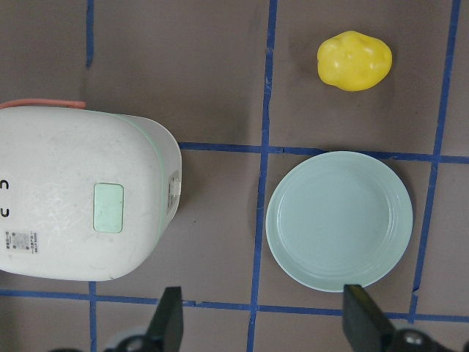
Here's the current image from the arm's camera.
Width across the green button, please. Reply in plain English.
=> Measured across, the green button comes to 1.0 inches.
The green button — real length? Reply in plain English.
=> The physical length of the green button comes to roughly 1.7 inches.
